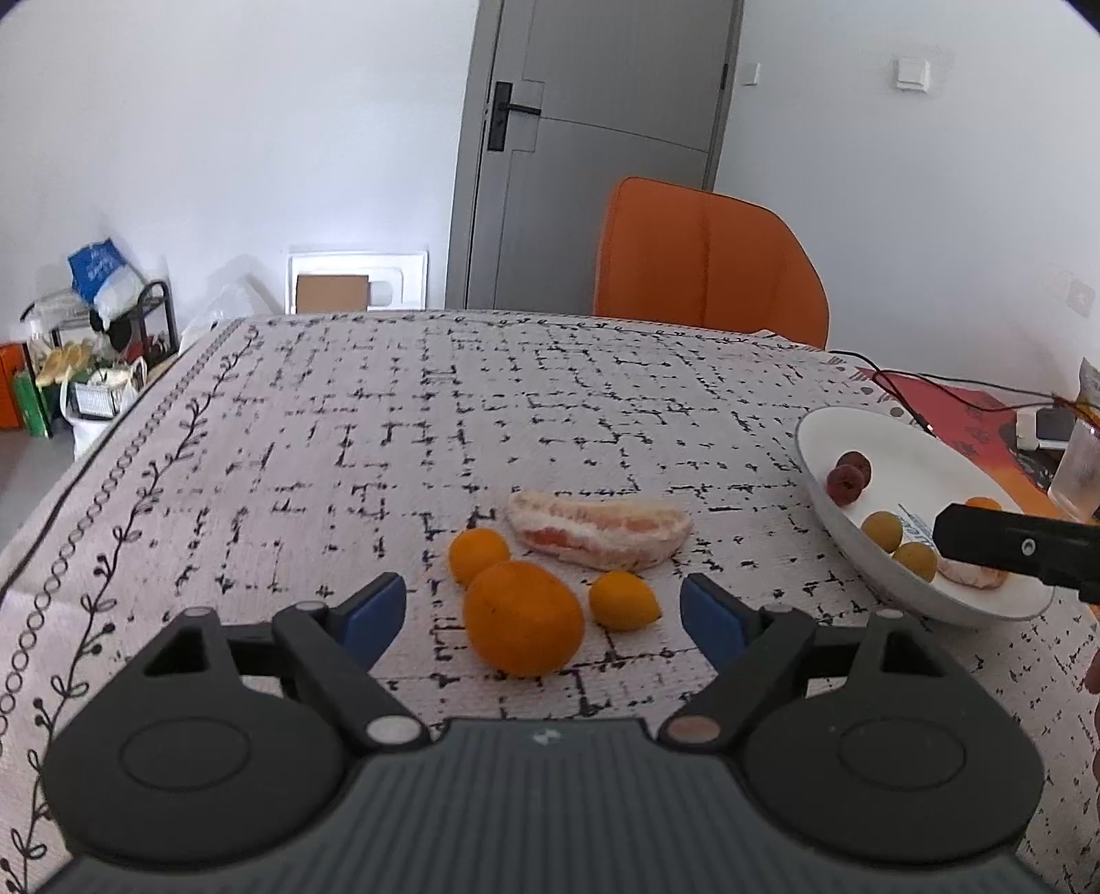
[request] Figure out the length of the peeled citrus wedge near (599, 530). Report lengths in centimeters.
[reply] 7.8
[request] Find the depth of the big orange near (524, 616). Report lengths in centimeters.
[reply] 15.8
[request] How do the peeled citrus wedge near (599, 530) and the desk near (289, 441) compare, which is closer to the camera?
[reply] peeled citrus wedge
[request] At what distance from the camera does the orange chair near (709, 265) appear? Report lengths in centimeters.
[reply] 78.3
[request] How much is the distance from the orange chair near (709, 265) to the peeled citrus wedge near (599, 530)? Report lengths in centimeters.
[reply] 71.6
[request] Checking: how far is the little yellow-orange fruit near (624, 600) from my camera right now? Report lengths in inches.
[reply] 7.2
